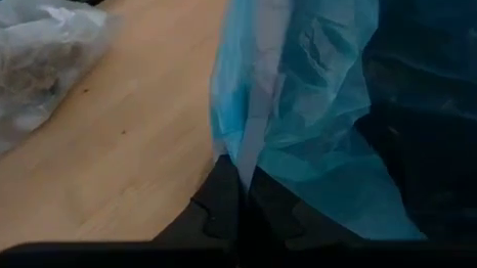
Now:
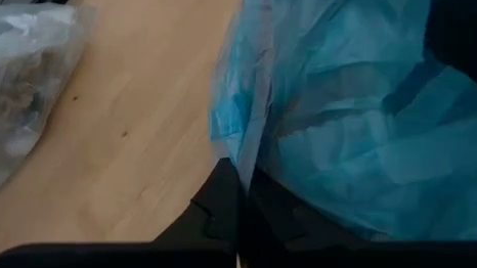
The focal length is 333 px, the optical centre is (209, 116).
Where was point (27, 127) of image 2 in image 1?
[41, 106]
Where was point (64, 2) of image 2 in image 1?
[94, 6]
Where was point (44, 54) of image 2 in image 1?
[73, 47]
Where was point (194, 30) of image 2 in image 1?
[204, 57]
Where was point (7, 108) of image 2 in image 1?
[31, 86]
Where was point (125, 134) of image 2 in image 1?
[124, 133]
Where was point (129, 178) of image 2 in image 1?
[120, 172]
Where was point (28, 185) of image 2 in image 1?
[24, 159]
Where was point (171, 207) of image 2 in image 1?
[152, 205]
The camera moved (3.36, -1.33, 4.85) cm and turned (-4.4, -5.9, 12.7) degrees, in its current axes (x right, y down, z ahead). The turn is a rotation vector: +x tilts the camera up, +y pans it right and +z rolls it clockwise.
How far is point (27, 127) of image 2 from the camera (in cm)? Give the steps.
Same point in image 1: (41, 106)
Lens distortion: small
Corrected for the turn = (41, 106) rotated by (4.4, 5.9, -12.7) degrees = (81, 113)
Shift in x = 81 - 27 = 54 px
Pixels from centre = 81 - 209 = -128 px
Depth = (focal length × move right - pixels from centre × move ahead) / shift = (333 × 3.36 - (-128) × 4.85) / 54 = (1118.88 - (-620.8)) / 54 = 1739.68 / 54 = 32.2 cm
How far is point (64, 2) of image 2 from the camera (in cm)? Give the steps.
Same point in image 1: (94, 6)
Lens distortion: small
Corrected for the turn = (94, 6) rotated by (4.4, 5.9, -12.7) degrees = (105, 6)
Shift in x = 105 - 64 = 41 px
Pixels from centre = 105 - 209 = -104 px
Depth = (focal length × move right - pixels from centre × move ahead) / shift = (333 × 3.36 - (-104) × 4.85) / 41 = (1118.88 - (-504.4)) / 41 = 1623.28 / 41 = 39.6 cm
